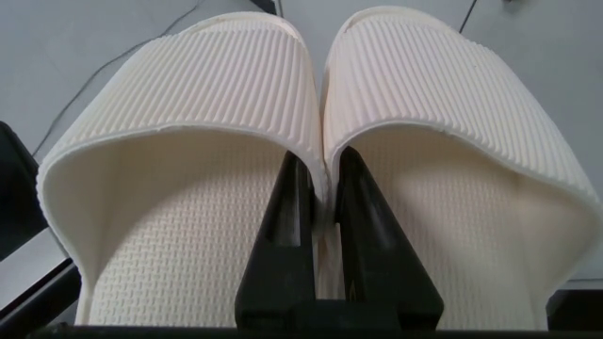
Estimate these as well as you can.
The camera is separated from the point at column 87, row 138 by one hundred five millimetres.
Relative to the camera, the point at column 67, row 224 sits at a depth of one hundred sixteen millimetres.
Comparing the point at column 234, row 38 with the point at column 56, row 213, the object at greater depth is the point at column 234, row 38.
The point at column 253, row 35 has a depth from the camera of one hundred fifty-seven millimetres.
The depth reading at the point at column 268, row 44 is one hundred forty-seven millimetres.
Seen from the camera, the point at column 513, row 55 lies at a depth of two hundred eighty-seven millimetres.
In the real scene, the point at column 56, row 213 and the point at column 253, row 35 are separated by one hundred sixteen millimetres, point to point.
